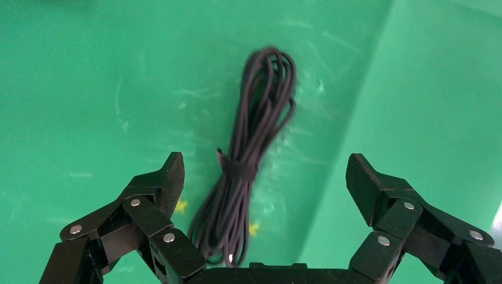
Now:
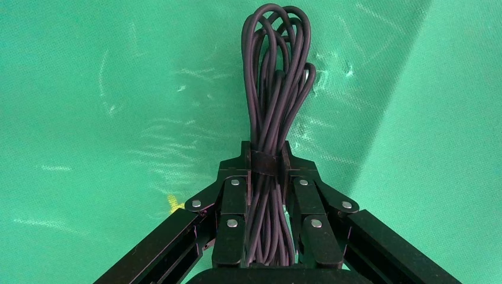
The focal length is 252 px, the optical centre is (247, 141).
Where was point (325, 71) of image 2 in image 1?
[300, 88]
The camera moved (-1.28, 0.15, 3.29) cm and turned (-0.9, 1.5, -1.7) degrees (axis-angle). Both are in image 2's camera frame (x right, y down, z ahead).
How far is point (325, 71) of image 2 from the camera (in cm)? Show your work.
In image 1: (300, 88)
Lens distortion: small
Corrected for the turn = (300, 88) rotated by (0.9, -1.5, 1.7) degrees = (295, 86)
Parallax in x = 295 - 325 = -30 px
Pixels from centre = 295 - 247 = 48 px
Depth = (focal length * move right - pixels from centre * move ahead) / parallax = (252 * (-1.28) - 48 * 3.29) / (-30) = (-322.56 - 157.92) / (-30) = -480.48 / (-30) = 16.0 cm
